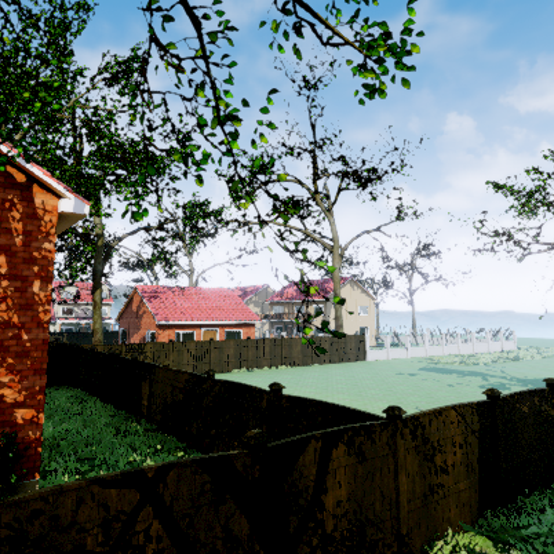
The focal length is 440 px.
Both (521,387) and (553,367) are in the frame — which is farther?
(553,367)

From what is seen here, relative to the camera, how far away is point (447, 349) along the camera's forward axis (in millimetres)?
50906

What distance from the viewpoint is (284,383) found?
91.9 feet

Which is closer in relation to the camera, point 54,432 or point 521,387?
point 54,432

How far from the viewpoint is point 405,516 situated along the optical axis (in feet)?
26.1

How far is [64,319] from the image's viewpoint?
6408cm

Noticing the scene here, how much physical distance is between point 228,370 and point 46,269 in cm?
2463

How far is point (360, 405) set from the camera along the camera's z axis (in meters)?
21.5

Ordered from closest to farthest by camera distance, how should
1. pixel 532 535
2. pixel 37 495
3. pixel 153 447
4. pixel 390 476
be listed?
pixel 37 495 → pixel 390 476 → pixel 532 535 → pixel 153 447

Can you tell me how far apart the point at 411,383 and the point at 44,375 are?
23.7 m

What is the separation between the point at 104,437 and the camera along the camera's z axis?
14711 mm

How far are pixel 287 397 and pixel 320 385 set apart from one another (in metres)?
17.8

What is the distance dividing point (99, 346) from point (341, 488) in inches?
929

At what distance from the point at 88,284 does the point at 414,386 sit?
58.5 m

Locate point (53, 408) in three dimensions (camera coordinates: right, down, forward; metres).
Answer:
(-9.77, 5.68, 18.99)

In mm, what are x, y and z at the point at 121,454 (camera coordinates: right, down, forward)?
(-4557, 5133, 12967)

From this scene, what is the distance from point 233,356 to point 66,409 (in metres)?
16.2

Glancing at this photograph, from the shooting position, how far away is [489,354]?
5050 cm

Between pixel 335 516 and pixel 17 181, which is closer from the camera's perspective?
pixel 335 516

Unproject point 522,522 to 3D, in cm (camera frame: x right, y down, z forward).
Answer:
(487, 487, 949)

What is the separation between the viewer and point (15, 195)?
923 centimetres

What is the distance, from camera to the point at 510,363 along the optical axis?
1730 inches

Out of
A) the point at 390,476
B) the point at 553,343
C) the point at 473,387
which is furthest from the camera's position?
the point at 553,343
